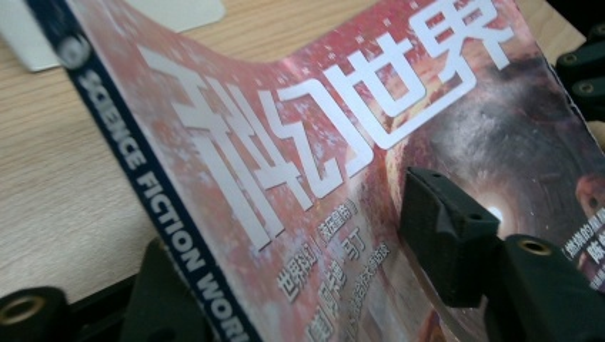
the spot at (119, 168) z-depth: 10.2 centimetres
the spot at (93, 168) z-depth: 9.9 centimetres
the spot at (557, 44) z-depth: 28.8 centimetres
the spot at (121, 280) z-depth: 8.9 centimetres
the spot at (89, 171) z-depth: 9.8 centimetres
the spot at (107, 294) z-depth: 7.3 centimetres
